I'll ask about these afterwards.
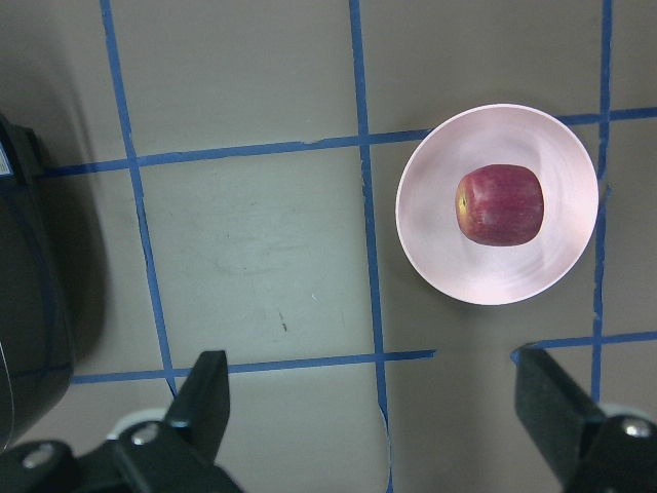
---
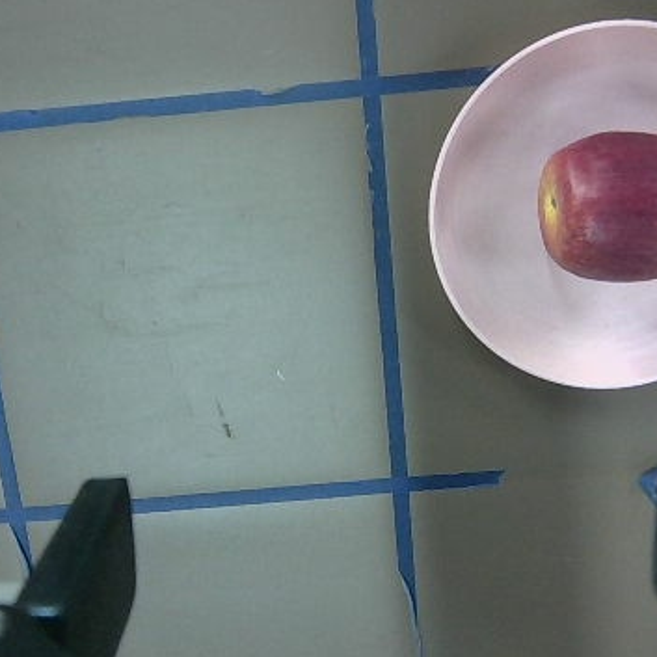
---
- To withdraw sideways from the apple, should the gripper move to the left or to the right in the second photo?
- Left
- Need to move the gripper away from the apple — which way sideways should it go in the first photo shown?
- Left
